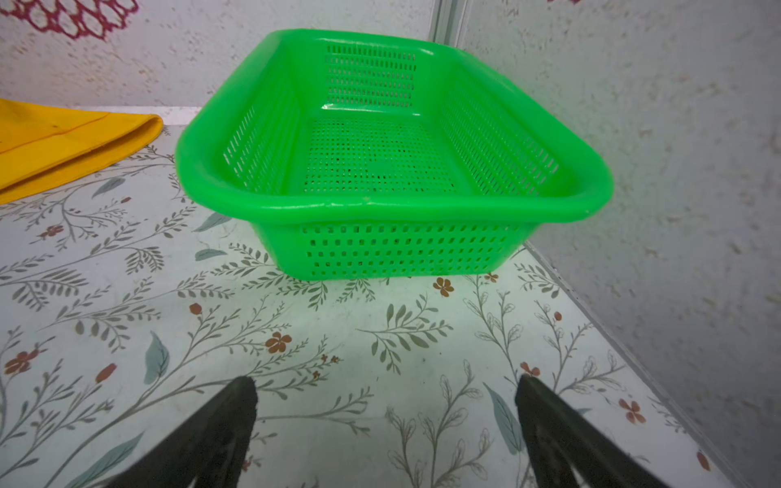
**Question:** Can you estimate how wide the green basket actually is?
**Answer:** roughly 28.2 centimeters

**Question:** How far does the green basket lie from the point of view of this shot?
**Answer:** Depth: 34.6 centimeters.

**Question:** Report the point-to-point distance between the cloth at [69, 134] and the green basket at [386, 160].
**Answer:** Estimated: 34.3 centimeters.

